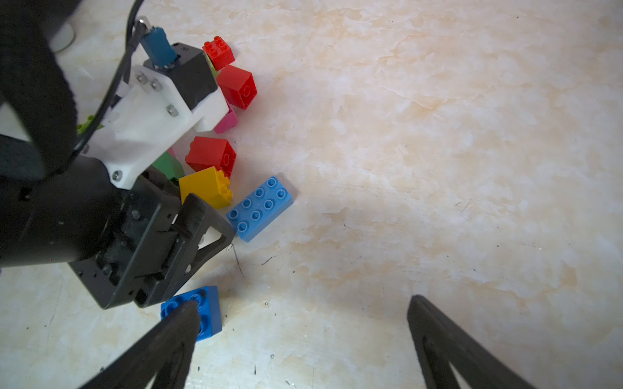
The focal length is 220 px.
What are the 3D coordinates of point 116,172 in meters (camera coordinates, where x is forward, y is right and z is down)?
(0.133, -0.115, -0.008)

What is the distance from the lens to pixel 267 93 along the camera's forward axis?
306 millimetres

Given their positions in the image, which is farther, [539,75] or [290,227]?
[539,75]

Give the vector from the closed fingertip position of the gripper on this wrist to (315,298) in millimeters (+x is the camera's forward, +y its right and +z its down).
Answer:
(114, 11, 48)

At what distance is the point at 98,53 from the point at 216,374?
476 millimetres

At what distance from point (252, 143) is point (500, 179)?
11.39 inches

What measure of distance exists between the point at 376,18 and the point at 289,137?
9.74 inches

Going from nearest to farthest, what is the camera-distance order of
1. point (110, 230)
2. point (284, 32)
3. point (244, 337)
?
point (110, 230) → point (244, 337) → point (284, 32)

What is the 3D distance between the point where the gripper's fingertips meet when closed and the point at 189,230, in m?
0.097

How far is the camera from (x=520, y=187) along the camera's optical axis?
0.237 m

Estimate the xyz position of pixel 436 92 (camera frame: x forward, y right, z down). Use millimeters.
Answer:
(290, 177, -118)

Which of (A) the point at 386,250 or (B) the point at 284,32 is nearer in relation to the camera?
(A) the point at 386,250

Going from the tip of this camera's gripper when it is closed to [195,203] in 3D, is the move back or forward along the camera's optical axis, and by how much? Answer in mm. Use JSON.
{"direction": "forward", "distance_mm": 54}

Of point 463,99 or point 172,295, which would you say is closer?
point 172,295

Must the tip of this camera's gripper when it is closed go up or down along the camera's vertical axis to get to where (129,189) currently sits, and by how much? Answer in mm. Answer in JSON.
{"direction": "up", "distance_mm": 49}

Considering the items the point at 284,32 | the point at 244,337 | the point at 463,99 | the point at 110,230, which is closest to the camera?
the point at 110,230

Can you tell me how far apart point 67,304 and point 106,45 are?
0.375m

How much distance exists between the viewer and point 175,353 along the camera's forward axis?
8.1 cm

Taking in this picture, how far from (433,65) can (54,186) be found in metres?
0.399

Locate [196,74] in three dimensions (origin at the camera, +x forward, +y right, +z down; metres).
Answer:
(0.148, -0.072, -0.072)

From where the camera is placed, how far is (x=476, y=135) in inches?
10.37

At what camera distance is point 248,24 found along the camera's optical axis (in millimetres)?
364

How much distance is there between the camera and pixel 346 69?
1.033 feet

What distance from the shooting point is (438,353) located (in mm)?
79

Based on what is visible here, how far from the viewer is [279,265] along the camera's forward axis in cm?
22.2

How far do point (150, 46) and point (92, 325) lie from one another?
24.7cm

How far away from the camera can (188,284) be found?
0.721 ft
